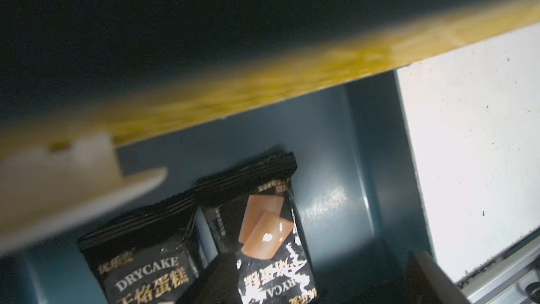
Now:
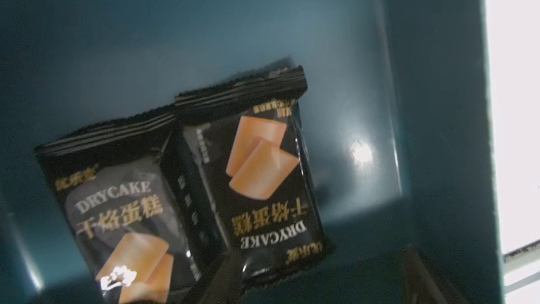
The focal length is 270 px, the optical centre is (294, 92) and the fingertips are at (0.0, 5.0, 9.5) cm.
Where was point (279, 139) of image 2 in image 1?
[278, 209]
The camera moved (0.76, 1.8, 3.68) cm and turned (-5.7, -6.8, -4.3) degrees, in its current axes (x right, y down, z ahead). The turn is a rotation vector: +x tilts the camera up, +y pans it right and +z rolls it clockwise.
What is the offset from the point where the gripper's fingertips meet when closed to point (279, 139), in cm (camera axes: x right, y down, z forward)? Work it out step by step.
Same point in image 1: (278, 209)
Lens distortion: small, but non-square pixels can throw off triangulation
Depth ≈ 13.6 cm
Right of the camera ≈ -0.8 cm
Down from the camera ≈ 2.2 cm
Offset = (right, down, depth) - fingertips = (-0.8, 2.2, 13.6) - (0.0, 5.0, 9.5) = (-0.8, -2.8, 4.1) cm
Between the fingers? no
